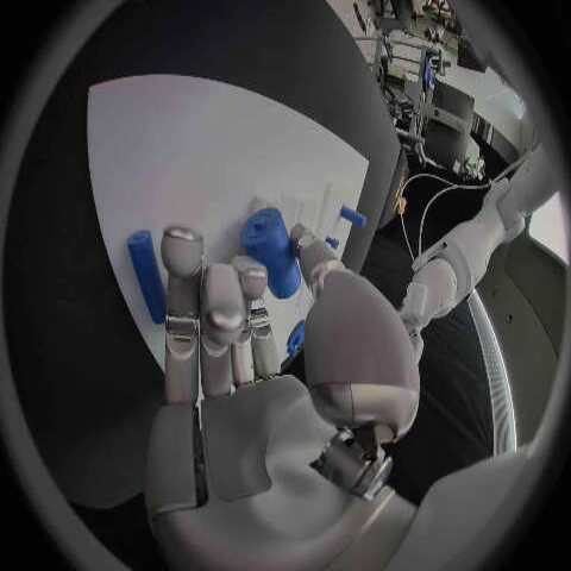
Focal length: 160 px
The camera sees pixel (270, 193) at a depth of 130 mm.
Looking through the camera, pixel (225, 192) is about 102 mm away.
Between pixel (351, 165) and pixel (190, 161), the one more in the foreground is pixel (190, 161).
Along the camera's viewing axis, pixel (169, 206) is 80 mm out.
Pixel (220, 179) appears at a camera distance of 96 mm.
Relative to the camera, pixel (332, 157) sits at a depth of 166 mm.
